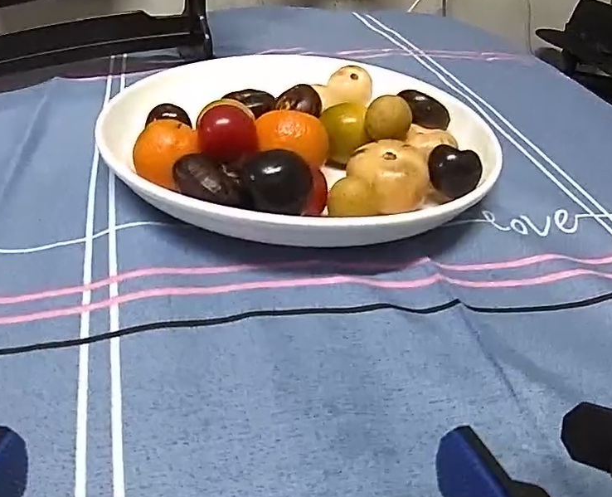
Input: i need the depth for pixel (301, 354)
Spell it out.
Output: Twenty centimetres.
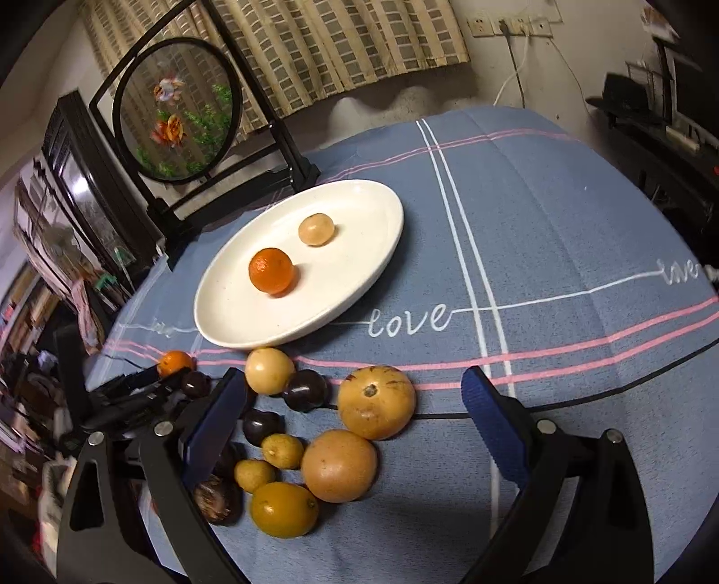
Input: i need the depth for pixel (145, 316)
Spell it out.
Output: Forty centimetres.
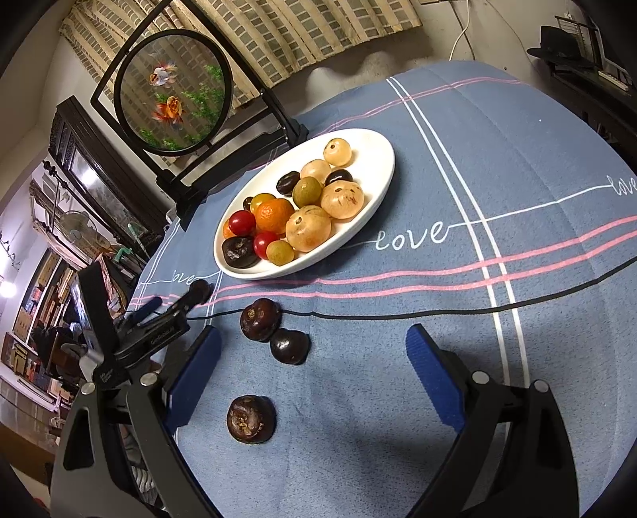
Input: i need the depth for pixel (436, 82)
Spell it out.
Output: Thirty-one centimetres.
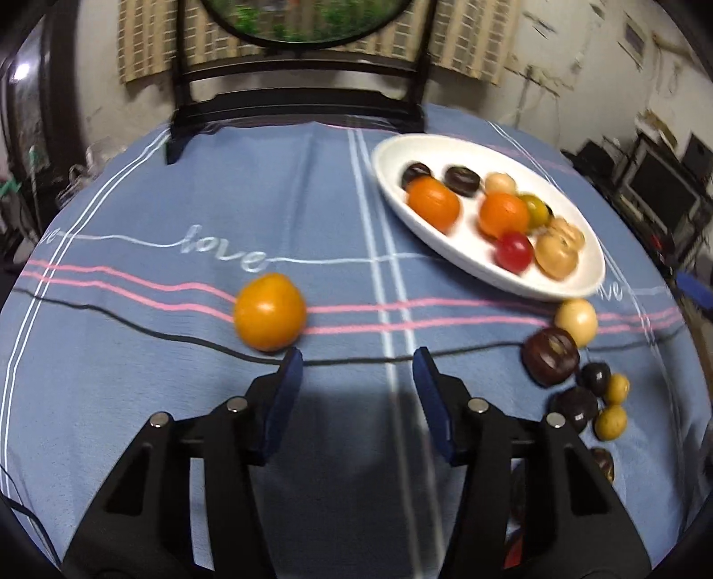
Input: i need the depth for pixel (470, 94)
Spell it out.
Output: Eighty-two centimetres.
